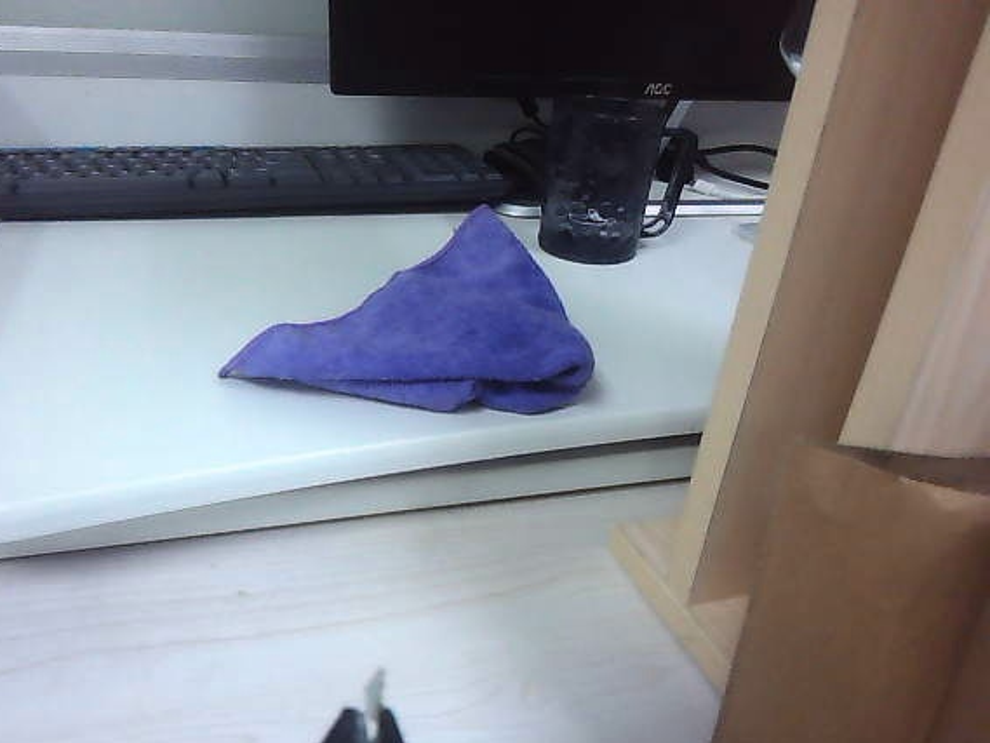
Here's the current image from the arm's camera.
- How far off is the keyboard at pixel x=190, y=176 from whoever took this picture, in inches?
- 23.2 in.
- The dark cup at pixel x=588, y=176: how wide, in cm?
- 7.1 cm.
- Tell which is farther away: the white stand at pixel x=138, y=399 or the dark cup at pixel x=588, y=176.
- The dark cup.
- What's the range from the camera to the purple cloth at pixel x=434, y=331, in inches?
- 14.5 in.
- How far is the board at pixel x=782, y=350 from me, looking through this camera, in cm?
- 27.4 cm.
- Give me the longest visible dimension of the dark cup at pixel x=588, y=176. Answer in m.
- 0.103 m.
